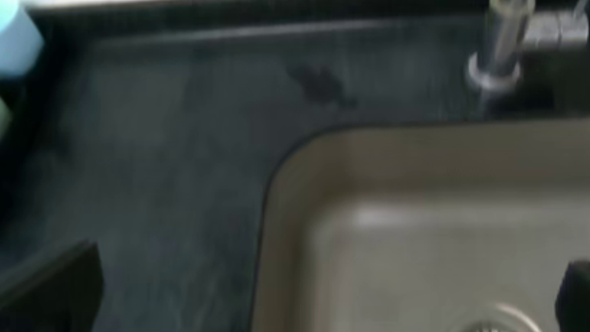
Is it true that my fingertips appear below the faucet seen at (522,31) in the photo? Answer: yes
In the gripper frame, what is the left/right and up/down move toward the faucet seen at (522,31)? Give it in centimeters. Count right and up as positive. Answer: [16.1, -5.8]
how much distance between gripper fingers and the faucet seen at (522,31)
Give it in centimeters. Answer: 36.9
